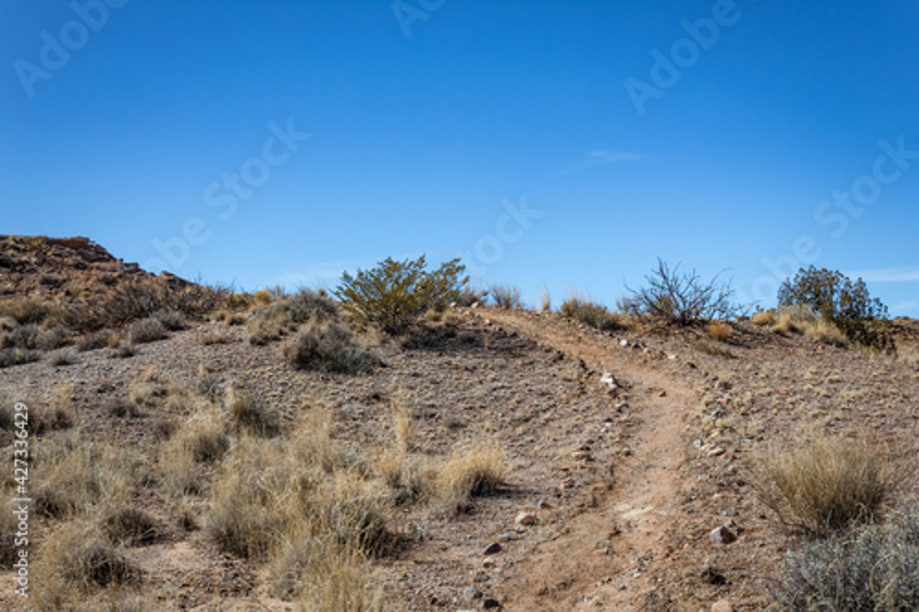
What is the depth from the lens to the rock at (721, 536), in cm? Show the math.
Edge pixels: (710, 536), (736, 536)
Real span across the view ≈ 19.6 cm
Span in the image = 736 - 710 = 26 px
Focal length ≈ 640 px
Distance = focal length · real span / span in the image = 640 · 19.6 / 26 = 482.5 cm
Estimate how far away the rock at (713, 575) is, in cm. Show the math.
Edge pixels: (699, 577), (725, 577)
Real span across the view ≈ 16.9 cm
Span in the image = 725 - 699 = 26 px
Distance = focal length · real span / span in the image = 640 · 16.9 / 26 = 416.0 cm
